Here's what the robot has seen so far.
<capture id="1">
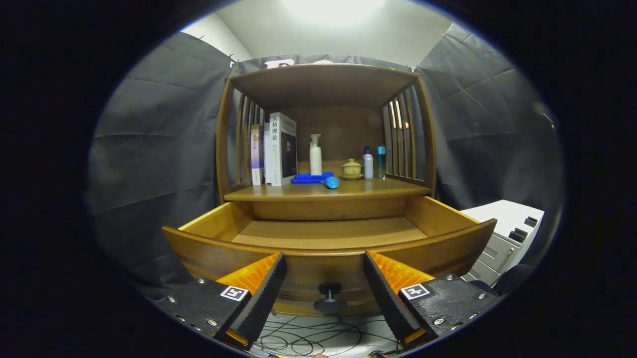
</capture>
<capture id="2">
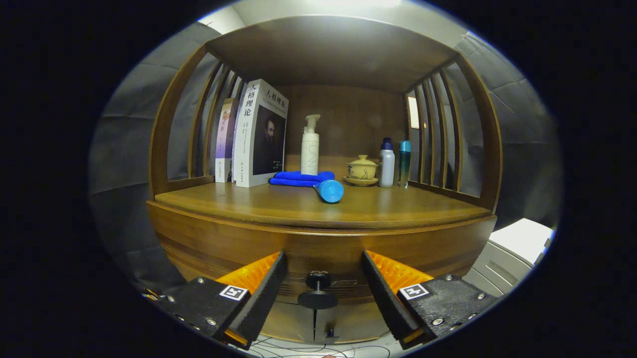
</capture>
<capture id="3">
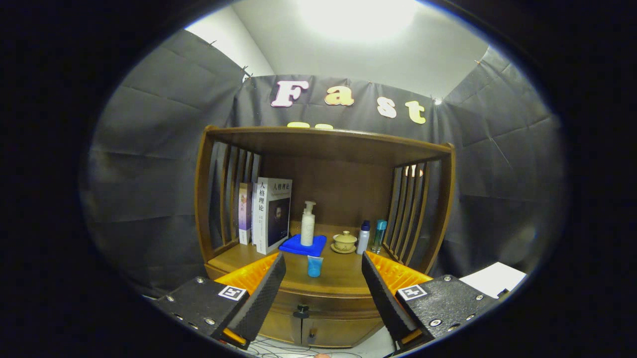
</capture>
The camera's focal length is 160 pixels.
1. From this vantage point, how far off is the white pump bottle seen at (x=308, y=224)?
About 50.7 centimeters.
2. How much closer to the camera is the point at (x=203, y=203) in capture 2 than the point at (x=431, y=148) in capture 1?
16.1 centimeters.
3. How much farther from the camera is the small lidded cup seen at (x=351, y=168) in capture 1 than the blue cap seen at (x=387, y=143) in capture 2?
19.0 centimeters.
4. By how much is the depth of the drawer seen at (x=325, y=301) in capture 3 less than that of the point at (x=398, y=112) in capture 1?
21.4 centimeters.
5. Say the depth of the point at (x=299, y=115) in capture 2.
About 45.7 centimeters.
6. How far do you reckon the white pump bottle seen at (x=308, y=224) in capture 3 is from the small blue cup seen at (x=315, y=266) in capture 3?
About 18.2 centimeters.
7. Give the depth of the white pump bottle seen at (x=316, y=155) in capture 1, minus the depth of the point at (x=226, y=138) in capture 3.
23.7 centimeters.
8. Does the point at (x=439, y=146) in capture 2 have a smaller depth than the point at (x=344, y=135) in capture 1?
Yes.
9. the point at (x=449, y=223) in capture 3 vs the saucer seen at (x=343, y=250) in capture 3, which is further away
The point at (x=449, y=223) in capture 3.
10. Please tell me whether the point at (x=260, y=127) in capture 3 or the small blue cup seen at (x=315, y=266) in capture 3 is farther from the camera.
The small blue cup seen at (x=315, y=266) in capture 3.
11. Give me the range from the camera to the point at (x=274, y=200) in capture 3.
About 45.8 centimeters.
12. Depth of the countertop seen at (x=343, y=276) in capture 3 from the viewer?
About 35.3 centimeters.
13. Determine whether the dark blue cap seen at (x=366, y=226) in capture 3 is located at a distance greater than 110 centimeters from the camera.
No.
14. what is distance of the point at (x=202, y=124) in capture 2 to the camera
About 24.3 centimeters.
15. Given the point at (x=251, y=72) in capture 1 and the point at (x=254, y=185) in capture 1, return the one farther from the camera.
The point at (x=254, y=185) in capture 1.
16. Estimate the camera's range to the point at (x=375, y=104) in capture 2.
About 44.9 centimeters.
